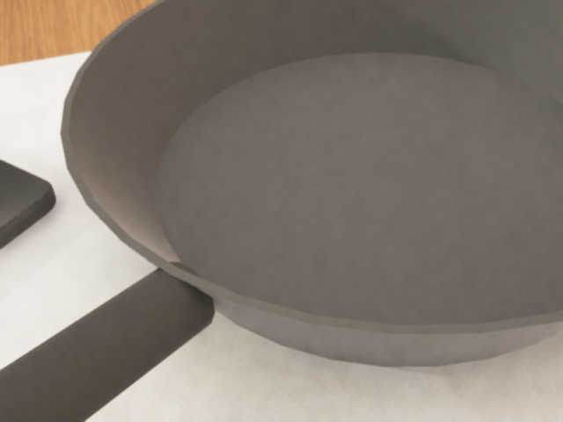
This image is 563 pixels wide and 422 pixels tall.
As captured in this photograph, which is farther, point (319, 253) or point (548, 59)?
point (548, 59)

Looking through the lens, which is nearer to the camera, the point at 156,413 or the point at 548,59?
the point at 156,413

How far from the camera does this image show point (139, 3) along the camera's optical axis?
1847 mm

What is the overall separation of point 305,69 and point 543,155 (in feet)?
0.394

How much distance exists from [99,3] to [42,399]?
6.000 feet

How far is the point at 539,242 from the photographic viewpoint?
26.4 centimetres

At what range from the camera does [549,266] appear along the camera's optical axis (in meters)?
0.255

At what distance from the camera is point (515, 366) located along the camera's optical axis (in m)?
0.230

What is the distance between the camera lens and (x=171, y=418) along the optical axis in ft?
0.722

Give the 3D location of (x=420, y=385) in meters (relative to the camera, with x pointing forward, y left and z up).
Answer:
(0.225, -0.042, -0.053)

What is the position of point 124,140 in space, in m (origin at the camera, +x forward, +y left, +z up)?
(0.290, 0.061, 0.028)

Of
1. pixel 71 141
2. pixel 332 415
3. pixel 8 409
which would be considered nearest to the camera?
pixel 8 409

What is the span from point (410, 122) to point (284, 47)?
79mm

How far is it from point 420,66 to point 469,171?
0.272 feet

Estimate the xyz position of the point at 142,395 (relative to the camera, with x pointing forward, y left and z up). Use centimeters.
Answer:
(22.6, 4.2, -5.6)

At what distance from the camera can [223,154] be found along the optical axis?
310 mm

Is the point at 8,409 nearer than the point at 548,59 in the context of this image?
Yes

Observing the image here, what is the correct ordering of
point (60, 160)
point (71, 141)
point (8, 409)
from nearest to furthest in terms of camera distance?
point (8, 409)
point (71, 141)
point (60, 160)

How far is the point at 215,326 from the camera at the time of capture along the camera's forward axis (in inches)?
9.67

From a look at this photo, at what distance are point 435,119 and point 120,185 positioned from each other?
0.463 ft

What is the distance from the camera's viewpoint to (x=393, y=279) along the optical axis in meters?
0.253

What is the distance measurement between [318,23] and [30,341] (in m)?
0.208

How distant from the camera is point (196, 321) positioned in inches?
7.92
